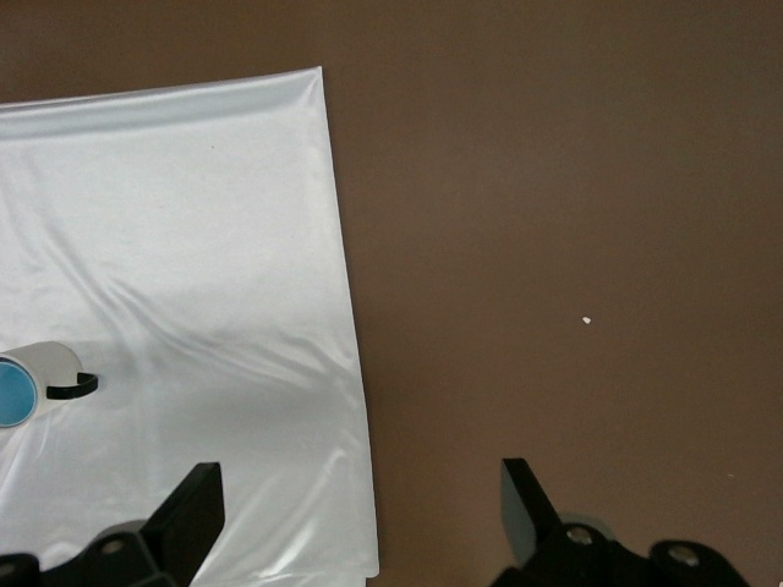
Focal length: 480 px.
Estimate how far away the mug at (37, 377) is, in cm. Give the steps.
Physical span ≈ 7.8 cm
Edge pixels: (23, 347), (51, 407)
Span in the image = √((51 − 23)² + (407 − 347)²) = 66 px
Depth = focal length × physical span ÷ span in the image = 480 × 7.8 ÷ 66 = 56.7 cm
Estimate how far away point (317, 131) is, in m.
0.591
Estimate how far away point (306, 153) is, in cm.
59.4
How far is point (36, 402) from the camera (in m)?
0.531
